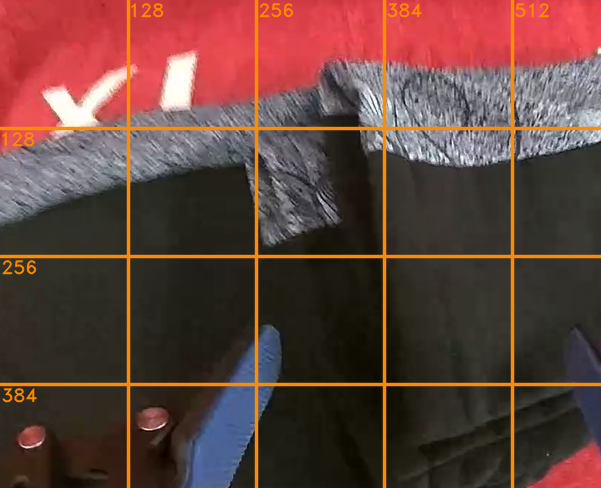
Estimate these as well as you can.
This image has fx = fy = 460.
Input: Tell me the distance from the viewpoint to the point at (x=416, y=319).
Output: ~14.3 centimetres
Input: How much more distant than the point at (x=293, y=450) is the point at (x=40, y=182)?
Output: ~4.6 centimetres
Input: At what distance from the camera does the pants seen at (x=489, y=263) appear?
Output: ~14.7 centimetres
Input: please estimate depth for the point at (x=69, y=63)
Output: ~20.5 centimetres
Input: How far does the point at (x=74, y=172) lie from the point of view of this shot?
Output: ~20.1 centimetres
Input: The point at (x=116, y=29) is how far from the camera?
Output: ~19.2 centimetres
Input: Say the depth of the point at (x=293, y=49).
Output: ~21.4 centimetres
